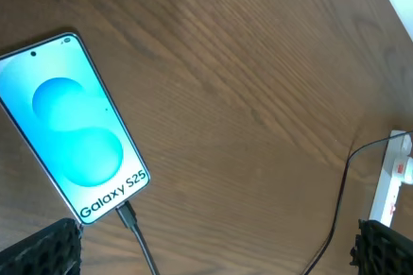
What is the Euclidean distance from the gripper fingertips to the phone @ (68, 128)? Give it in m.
around 0.187m

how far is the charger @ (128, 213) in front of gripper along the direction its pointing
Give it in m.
around 0.149m

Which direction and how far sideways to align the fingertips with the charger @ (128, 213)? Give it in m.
0.082m to the left

